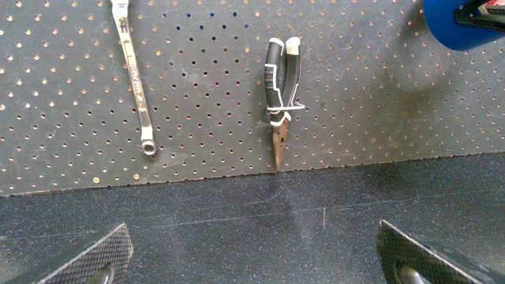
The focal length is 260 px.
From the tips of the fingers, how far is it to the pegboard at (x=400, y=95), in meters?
About 0.348 meters.
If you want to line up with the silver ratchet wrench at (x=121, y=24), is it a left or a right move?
Left.
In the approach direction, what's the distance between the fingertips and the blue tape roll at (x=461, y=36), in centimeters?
About 23.1 centimeters.
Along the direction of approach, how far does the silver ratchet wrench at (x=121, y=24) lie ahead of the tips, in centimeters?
About 20.9 centimeters.
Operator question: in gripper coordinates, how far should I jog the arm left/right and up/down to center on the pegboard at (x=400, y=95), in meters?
0.194 meters right and 0.025 meters down.
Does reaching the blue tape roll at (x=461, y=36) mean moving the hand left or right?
Right.
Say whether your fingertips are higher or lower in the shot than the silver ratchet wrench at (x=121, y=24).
Lower.
